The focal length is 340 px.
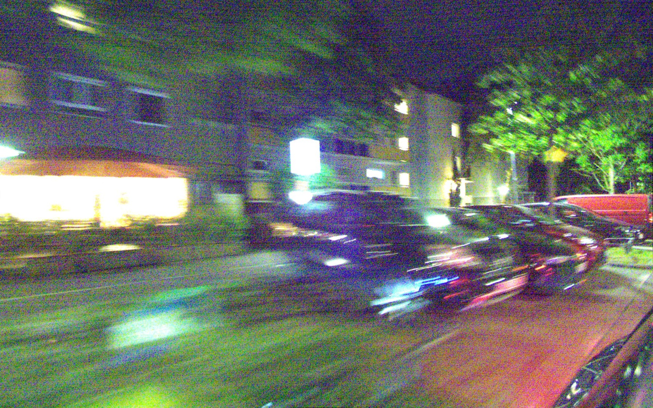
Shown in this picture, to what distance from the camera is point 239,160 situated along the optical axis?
617 inches

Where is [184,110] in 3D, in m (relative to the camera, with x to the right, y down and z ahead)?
(-1.35, -0.85, 3.32)

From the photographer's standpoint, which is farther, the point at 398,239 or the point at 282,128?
the point at 282,128

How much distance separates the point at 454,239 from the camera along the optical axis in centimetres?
397

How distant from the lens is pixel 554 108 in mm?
9761

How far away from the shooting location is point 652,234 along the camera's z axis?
39.2ft

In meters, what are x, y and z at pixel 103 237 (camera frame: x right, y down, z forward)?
(-5.04, 0.83, 7.77)

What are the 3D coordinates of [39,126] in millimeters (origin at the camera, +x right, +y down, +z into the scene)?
(-9173, -2291, 10965)

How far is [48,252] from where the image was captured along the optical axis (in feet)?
26.4

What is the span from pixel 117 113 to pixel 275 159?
8.60 m

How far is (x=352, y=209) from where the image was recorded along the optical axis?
19.3ft

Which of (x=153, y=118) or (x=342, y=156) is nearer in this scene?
(x=153, y=118)

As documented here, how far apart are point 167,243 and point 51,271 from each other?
241 centimetres

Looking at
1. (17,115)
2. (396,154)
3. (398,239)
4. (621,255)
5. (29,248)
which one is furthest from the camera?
(396,154)

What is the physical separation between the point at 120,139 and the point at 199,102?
1110 cm

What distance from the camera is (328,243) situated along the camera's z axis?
17.6 feet

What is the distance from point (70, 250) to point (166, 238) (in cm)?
205

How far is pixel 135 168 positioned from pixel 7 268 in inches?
216

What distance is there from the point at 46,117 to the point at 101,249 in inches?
245

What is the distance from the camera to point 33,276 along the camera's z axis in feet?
23.4

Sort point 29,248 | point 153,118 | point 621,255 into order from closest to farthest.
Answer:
point 29,248
point 621,255
point 153,118

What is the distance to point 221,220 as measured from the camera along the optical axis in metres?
10.2

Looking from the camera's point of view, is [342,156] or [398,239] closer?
[398,239]
